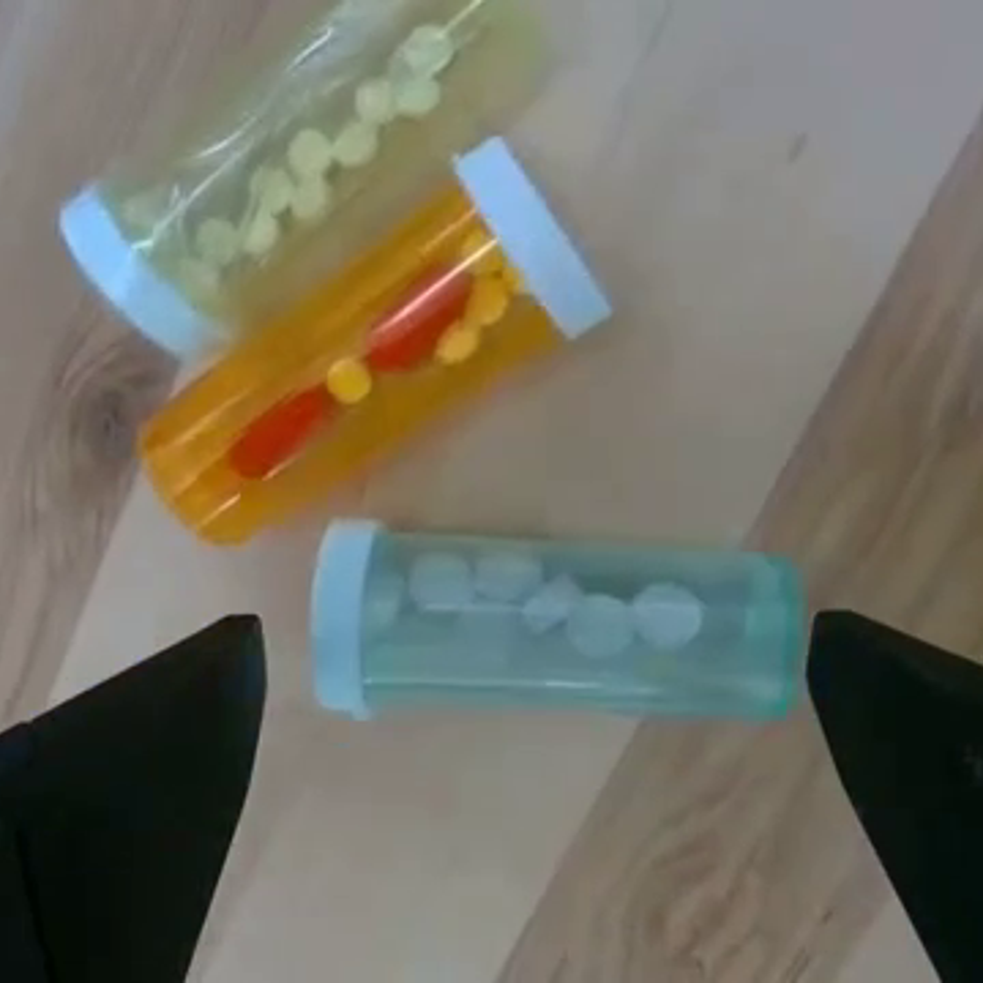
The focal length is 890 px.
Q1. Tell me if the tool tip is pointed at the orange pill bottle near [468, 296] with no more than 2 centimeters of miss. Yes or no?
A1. no

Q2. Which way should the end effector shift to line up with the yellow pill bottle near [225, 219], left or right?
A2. left

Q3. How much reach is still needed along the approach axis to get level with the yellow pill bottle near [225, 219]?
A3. ~1.9 centimeters

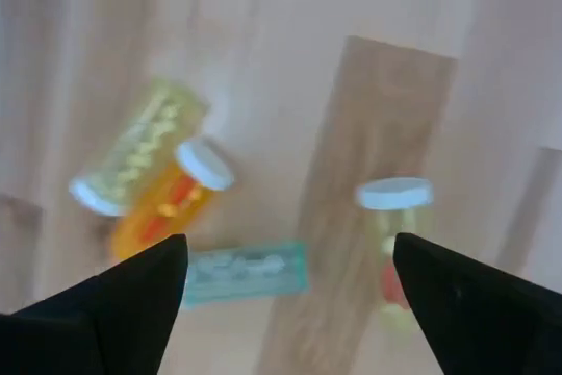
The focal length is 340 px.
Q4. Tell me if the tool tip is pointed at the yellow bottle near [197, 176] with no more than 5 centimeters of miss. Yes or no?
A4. yes

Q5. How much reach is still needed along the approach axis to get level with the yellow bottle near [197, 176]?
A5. ~3.4 centimeters

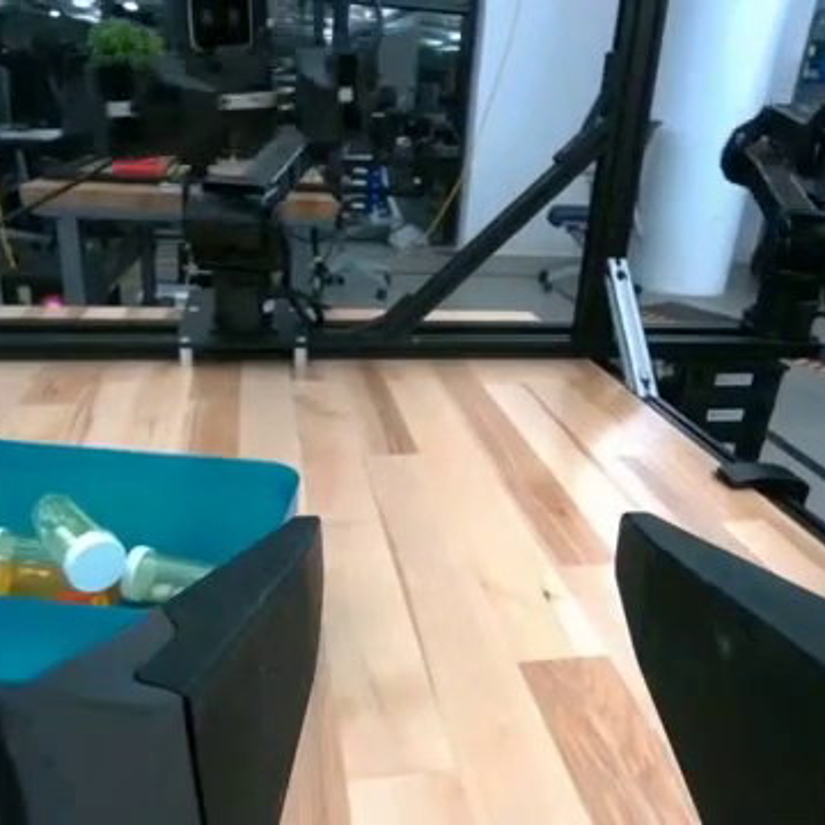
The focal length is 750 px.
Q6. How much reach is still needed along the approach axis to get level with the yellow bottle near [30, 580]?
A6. ~21.0 centimeters

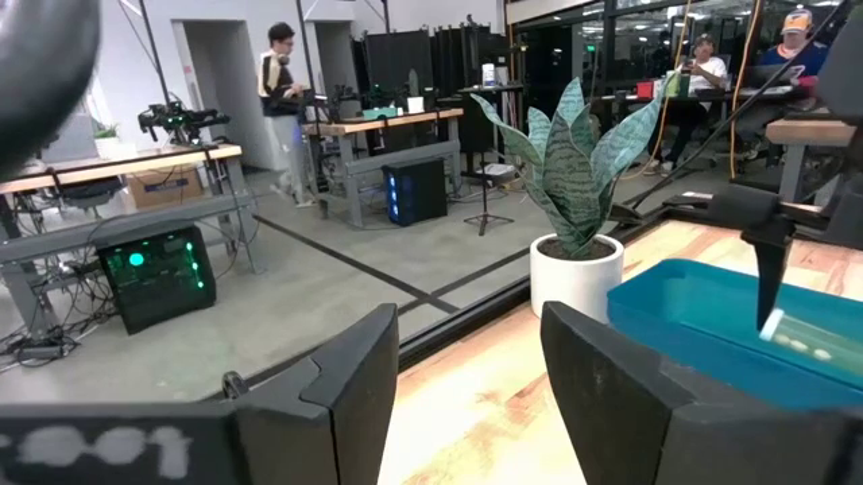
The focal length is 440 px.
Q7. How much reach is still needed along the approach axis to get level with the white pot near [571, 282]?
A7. ~30.1 centimeters

